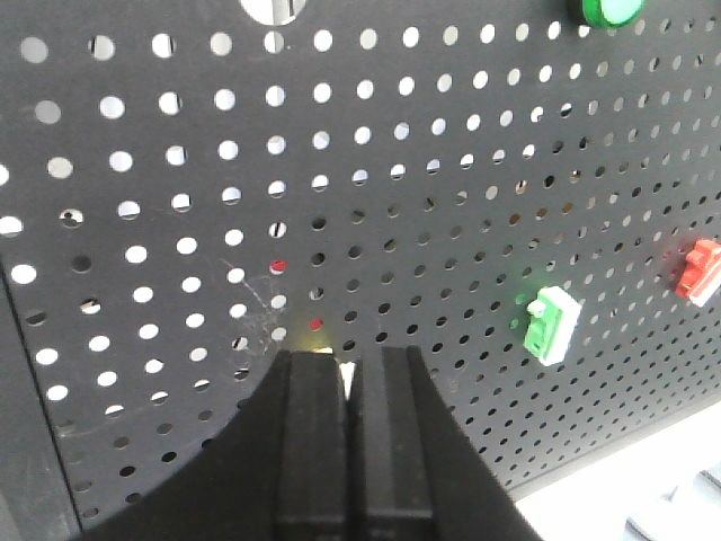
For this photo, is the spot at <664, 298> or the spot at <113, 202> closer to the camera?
The spot at <113, 202>.
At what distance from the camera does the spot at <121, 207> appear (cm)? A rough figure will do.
17 centimeters.
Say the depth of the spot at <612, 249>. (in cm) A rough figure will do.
30 centimeters.
